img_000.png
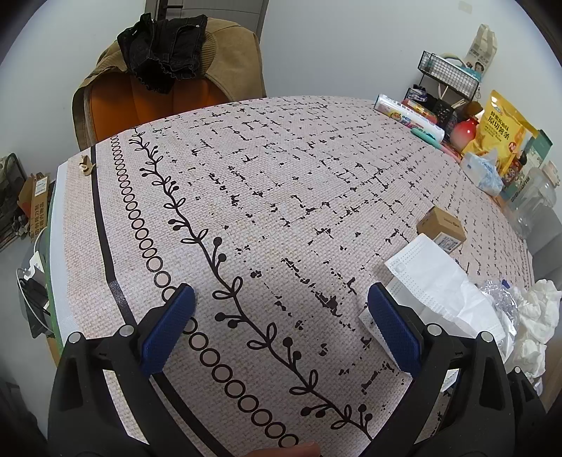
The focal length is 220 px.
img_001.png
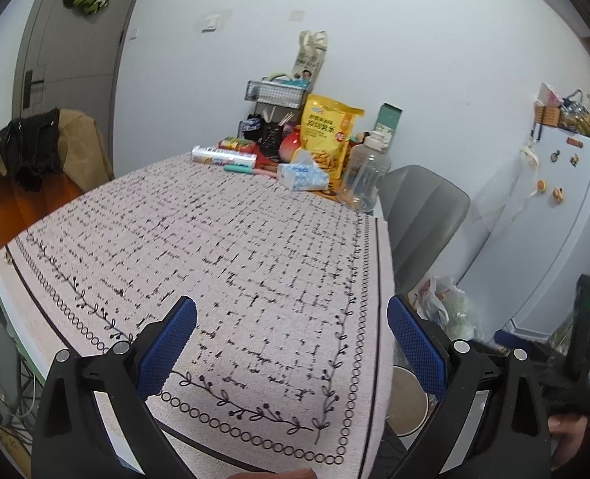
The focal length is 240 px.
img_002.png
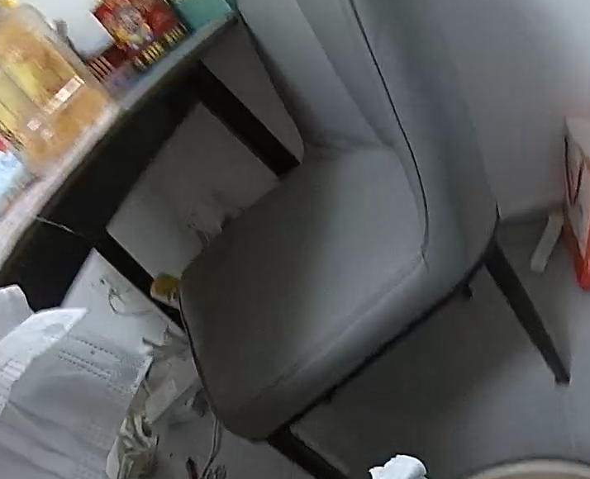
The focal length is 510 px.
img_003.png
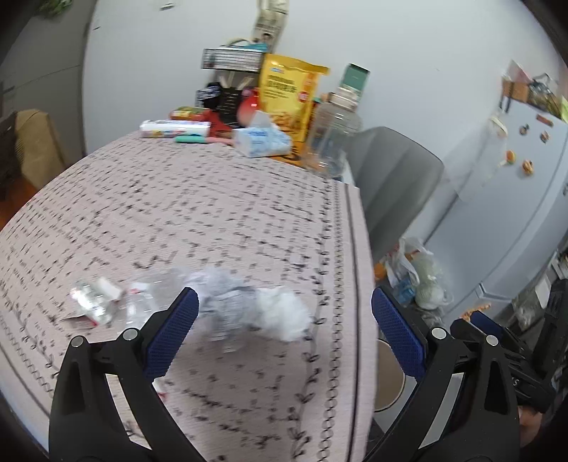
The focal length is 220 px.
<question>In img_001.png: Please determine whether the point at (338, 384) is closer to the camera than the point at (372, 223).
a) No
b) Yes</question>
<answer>b) Yes</answer>
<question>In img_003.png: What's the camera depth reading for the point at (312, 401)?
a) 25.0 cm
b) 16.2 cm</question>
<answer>b) 16.2 cm</answer>
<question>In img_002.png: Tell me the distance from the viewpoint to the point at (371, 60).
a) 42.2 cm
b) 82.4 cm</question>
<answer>a) 42.2 cm</answer>
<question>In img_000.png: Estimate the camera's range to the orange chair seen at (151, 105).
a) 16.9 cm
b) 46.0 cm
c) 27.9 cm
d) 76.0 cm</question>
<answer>b) 46.0 cm</answer>
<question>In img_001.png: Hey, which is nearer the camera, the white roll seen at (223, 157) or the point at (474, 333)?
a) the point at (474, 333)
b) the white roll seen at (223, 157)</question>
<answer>b) the white roll seen at (223, 157)</answer>
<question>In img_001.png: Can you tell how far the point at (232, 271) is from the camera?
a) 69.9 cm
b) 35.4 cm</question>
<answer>b) 35.4 cm</answer>
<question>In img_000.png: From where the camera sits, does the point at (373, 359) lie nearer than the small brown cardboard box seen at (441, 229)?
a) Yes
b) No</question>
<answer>a) Yes</answer>
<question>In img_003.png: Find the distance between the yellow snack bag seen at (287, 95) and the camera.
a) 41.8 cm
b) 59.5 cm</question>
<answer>b) 59.5 cm</answer>
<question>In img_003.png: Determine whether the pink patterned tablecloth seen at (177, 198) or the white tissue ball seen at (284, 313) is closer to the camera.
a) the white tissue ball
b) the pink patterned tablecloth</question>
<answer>a) the white tissue ball</answer>
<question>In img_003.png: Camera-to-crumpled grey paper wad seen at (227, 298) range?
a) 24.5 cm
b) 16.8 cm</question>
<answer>b) 16.8 cm</answer>
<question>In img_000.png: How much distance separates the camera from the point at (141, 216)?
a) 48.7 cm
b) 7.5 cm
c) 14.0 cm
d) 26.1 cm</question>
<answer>c) 14.0 cm</answer>
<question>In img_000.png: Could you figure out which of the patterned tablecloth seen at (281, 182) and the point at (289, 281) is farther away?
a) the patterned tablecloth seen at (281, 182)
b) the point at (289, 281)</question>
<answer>a) the patterned tablecloth seen at (281, 182)</answer>
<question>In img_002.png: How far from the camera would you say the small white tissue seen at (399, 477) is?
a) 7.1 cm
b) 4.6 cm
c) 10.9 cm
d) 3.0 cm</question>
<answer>c) 10.9 cm</answer>
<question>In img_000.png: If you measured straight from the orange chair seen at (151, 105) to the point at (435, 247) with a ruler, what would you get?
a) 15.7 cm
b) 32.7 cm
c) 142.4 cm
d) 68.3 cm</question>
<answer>d) 68.3 cm</answer>
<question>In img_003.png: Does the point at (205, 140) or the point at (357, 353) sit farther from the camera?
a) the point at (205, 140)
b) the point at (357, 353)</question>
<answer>a) the point at (205, 140)</answer>
